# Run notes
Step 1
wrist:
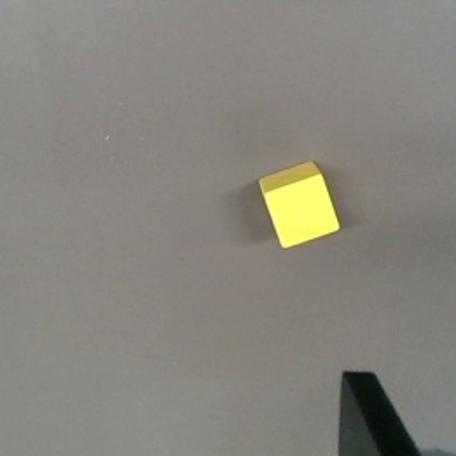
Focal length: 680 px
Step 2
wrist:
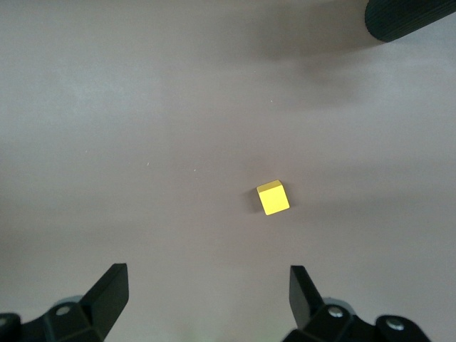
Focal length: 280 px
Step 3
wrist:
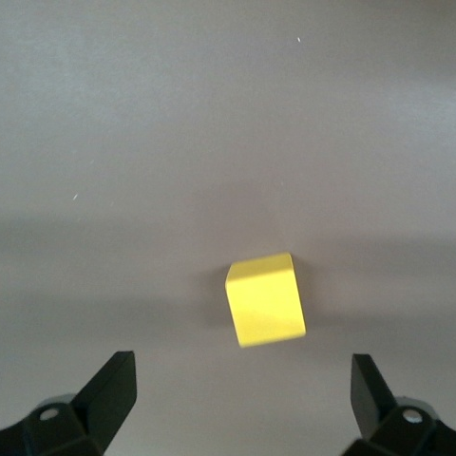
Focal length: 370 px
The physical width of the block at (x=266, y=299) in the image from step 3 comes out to 5.0cm.
